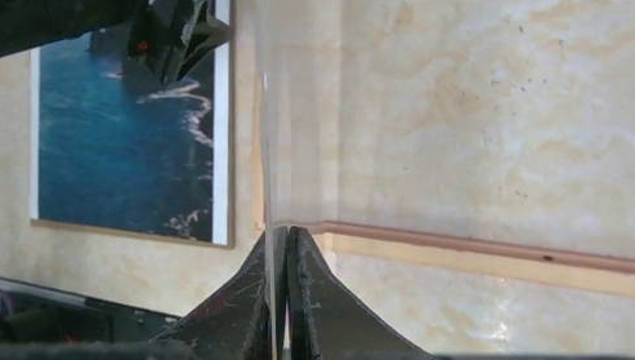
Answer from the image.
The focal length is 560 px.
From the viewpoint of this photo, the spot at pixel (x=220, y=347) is 7.2 centimeters away.
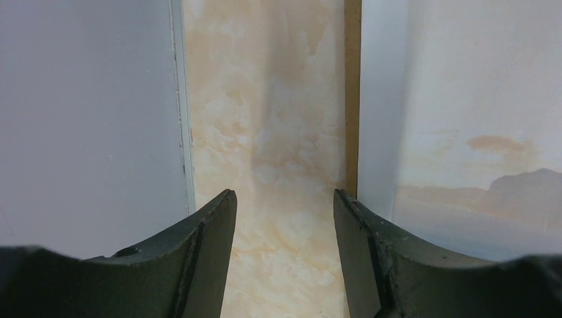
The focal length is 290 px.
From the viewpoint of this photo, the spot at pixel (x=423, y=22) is 10.9 centimeters away.
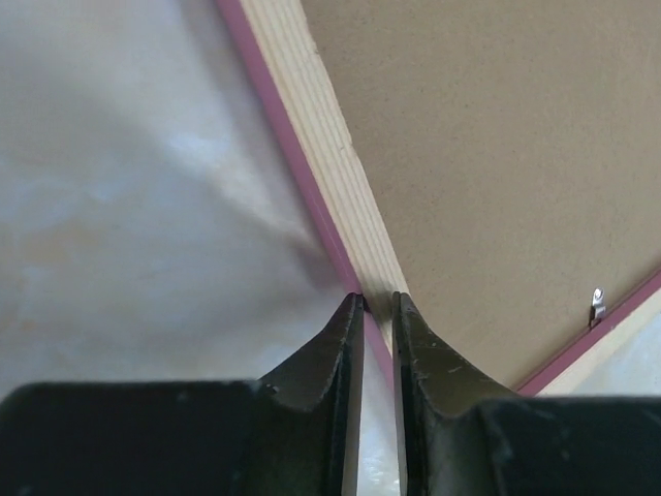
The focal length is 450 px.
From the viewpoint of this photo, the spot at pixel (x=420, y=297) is 17.7 centimeters away.
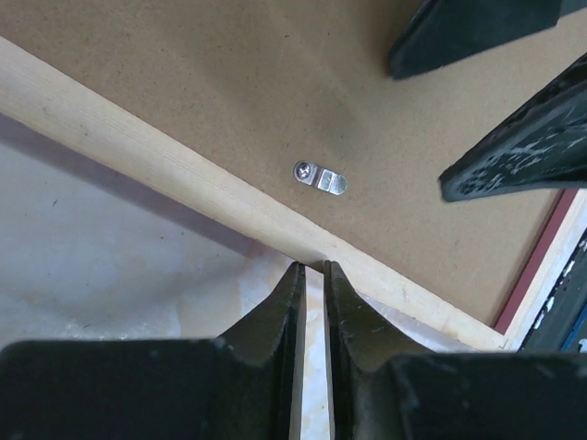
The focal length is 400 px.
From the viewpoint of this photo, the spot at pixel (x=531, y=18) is 13.8 centimeters away.
